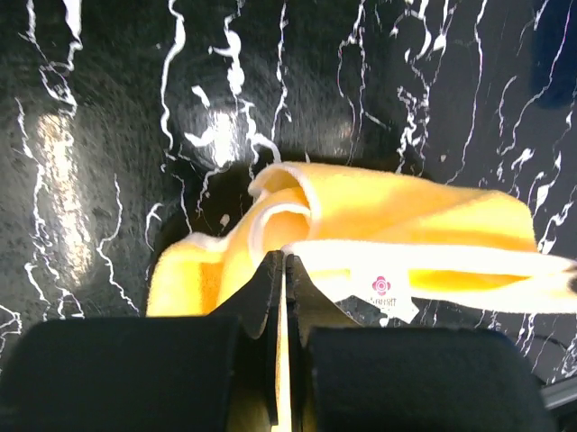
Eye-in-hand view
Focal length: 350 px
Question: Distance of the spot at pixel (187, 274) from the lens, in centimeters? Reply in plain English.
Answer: The spot at pixel (187, 274) sits 18.9 centimeters from the camera.

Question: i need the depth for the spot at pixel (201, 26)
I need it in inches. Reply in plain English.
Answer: The distance between the lens and the spot at pixel (201, 26) is 6.4 inches.

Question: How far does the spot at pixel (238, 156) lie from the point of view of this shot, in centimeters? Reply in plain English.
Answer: The distance from the camera to the spot at pixel (238, 156) is 19.2 centimeters.

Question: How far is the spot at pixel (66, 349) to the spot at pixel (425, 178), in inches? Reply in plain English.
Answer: The distance from the spot at pixel (66, 349) to the spot at pixel (425, 178) is 9.6 inches.

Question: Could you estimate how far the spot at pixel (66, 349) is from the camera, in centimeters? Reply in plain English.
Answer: In camera coordinates, the spot at pixel (66, 349) has a depth of 3.2 centimeters.

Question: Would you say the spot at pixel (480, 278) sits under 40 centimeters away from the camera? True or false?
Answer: True.

